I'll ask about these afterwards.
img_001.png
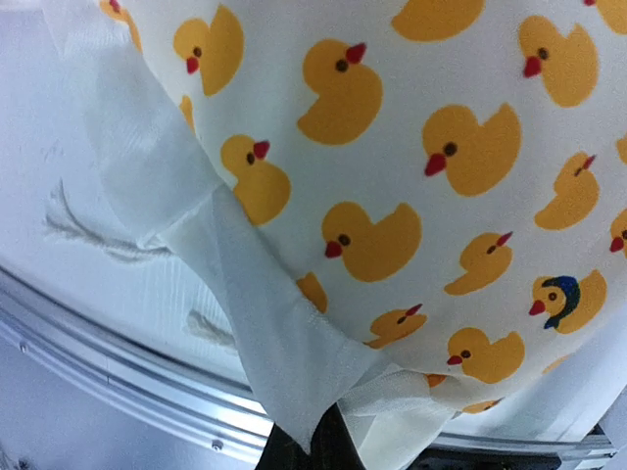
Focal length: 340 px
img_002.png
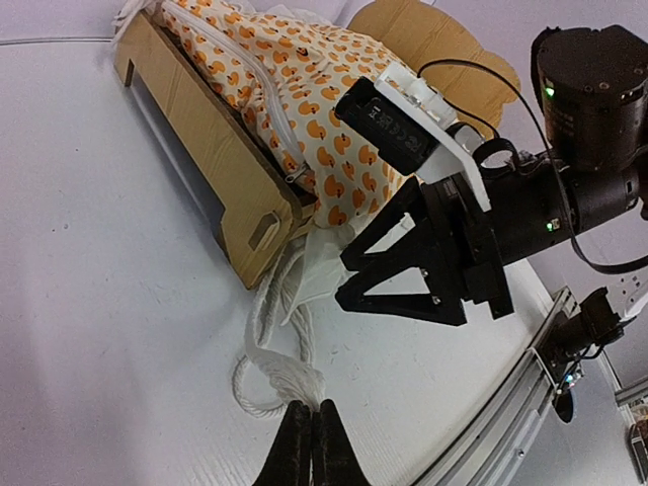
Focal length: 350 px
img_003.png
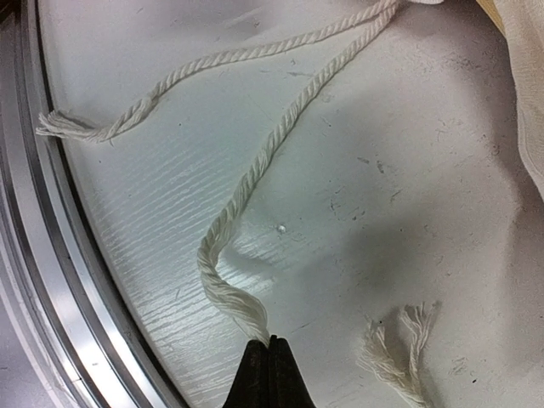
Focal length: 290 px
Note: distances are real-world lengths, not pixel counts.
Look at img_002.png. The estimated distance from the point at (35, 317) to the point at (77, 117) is 244 millimeters.
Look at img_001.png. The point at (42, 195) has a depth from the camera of 228 millimeters.
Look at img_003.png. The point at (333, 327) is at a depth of 130 millimeters.
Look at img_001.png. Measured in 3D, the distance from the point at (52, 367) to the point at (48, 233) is 154 millimeters.
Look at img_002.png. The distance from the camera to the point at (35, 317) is 195 millimeters.
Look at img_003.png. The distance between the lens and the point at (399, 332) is 126 millimeters.
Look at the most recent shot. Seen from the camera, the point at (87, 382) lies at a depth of 126 millimeters.
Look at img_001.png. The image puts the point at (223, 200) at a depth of 108 millimeters.
